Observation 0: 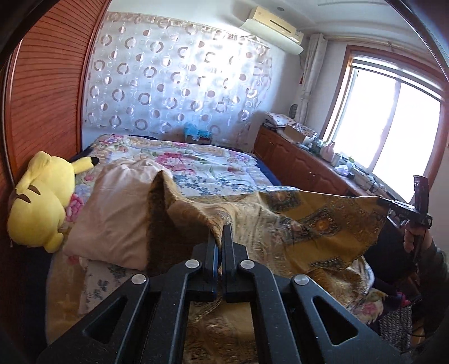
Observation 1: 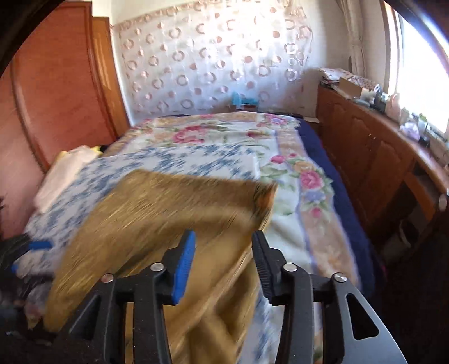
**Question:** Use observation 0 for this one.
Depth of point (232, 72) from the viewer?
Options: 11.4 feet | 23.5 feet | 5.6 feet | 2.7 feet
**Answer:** 5.6 feet

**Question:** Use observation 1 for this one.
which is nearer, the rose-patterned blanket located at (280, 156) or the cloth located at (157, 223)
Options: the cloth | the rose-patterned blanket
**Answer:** the cloth

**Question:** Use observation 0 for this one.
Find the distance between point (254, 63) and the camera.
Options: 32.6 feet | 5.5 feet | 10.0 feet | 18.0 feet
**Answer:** 5.5 feet

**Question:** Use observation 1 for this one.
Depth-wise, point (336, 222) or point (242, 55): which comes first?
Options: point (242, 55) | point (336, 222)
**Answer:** point (336, 222)

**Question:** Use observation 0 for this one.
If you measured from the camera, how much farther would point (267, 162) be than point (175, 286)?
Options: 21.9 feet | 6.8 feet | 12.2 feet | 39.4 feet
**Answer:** 6.8 feet

